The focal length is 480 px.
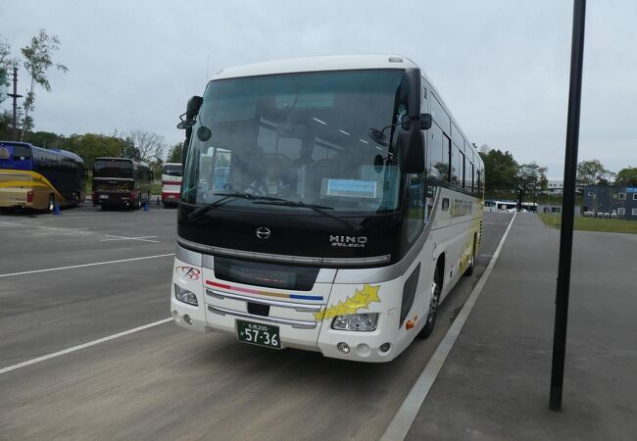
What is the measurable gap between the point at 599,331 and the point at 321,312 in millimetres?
4838

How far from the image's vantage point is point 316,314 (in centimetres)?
407

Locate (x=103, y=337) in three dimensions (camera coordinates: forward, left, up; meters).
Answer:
(5.70, 2.54, -1.38)

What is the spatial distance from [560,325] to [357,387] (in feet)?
6.07

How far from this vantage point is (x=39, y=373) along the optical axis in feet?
14.9

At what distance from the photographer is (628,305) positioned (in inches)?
342

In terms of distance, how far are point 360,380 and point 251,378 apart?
1046mm

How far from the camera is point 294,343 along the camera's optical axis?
13.7 feet

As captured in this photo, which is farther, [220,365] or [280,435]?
[220,365]

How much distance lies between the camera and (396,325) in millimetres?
4172

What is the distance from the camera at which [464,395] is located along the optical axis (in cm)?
438

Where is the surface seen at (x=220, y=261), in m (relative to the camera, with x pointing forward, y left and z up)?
(4.46, 0.91, -0.38)

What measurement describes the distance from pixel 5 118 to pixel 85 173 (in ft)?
53.7

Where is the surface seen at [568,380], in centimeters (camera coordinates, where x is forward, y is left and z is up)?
(483, -251, -160)

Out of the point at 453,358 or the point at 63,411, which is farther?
the point at 453,358

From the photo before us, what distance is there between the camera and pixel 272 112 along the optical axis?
4.56 m

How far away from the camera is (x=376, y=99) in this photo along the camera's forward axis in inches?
168

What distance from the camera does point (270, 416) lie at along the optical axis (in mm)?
3844

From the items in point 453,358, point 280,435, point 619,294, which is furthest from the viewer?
point 619,294

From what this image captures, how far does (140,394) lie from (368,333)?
203 centimetres

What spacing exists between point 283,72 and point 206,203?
1468mm

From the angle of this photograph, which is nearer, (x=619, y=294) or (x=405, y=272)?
(x=405, y=272)

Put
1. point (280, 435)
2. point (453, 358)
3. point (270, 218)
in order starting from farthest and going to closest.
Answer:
point (453, 358) > point (270, 218) > point (280, 435)
